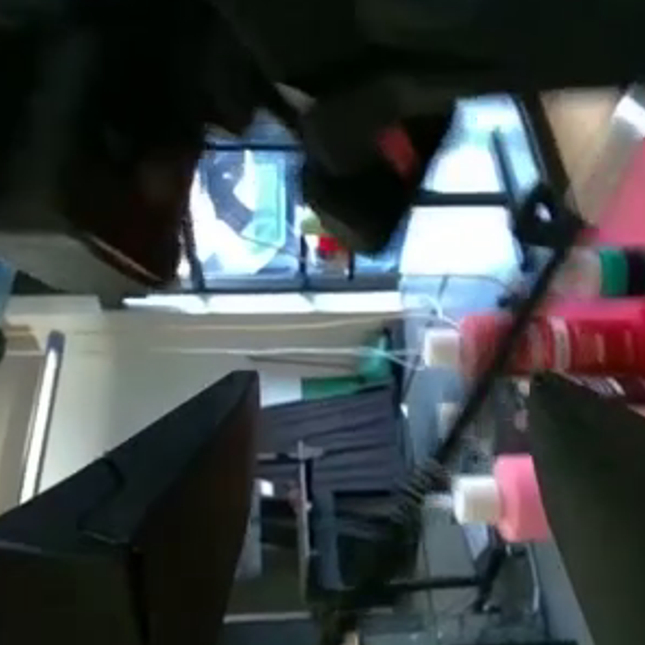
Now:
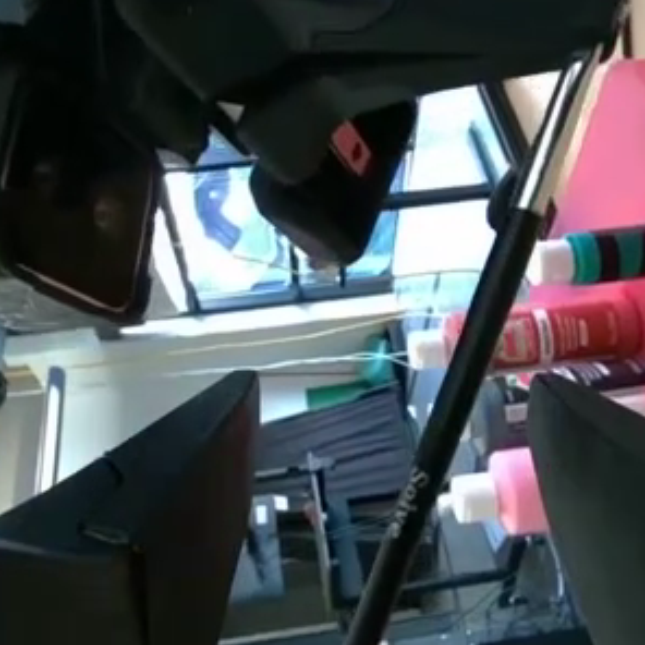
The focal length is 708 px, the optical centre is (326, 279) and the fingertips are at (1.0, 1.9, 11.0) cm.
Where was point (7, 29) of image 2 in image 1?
out of view
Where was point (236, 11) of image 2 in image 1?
[323, 0]
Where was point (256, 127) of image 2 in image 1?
[319, 115]
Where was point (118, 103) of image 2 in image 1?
[191, 76]
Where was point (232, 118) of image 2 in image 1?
[289, 102]
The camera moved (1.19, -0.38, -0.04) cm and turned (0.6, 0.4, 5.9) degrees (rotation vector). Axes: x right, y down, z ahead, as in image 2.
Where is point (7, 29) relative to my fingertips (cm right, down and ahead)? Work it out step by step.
Same point in image 1: out of view, so can't triangulate
Estimated depth: about 13.7 cm
Right of the camera = (x - centre x) * depth / focal length = (7 - 326) * 13.7 / 708 = -6.2 cm
Down from the camera = (y - centre y) * depth / focal length = (29 - 279) * 13.7 / 708 = -4.8 cm
Offset = (right, down, depth) - fingertips = (-6.2, -4.8, 13.7) - (1.0, 1.9, 11.0) = (-7.2, -6.7, 2.7) cm
Between the fingers? no
